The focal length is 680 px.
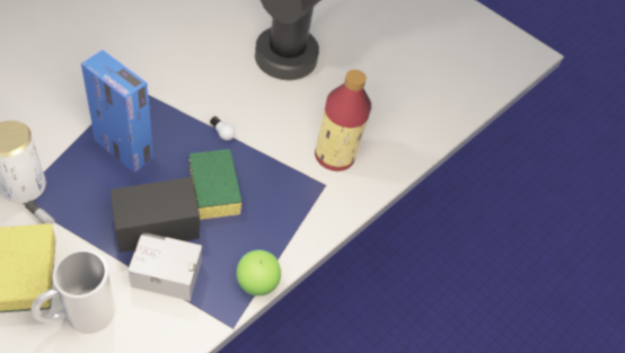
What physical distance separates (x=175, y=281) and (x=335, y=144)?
12.79 inches

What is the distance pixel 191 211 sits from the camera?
935 millimetres

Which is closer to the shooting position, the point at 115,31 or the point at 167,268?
the point at 167,268

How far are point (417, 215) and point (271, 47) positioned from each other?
85.7cm

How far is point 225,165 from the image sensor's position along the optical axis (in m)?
1.02

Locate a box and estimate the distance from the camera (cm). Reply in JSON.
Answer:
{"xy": [165, 266], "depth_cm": 89.7}

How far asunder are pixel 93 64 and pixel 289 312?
925 mm

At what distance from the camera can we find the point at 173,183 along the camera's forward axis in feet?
3.14

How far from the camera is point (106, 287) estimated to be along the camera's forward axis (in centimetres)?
82.4

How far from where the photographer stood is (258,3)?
1.31 m

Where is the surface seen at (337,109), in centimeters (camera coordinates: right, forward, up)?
(3.7, 99.1, 9.7)

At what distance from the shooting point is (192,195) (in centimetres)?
95.1

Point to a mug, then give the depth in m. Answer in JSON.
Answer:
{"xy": [79, 281], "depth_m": 0.885}

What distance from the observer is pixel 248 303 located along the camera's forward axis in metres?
0.94

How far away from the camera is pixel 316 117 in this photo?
45.55 inches

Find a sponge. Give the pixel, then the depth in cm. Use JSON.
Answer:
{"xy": [214, 184], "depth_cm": 100.2}

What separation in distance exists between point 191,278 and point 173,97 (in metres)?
0.37

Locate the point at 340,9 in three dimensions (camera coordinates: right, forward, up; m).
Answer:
(0.055, 1.331, 0.329)
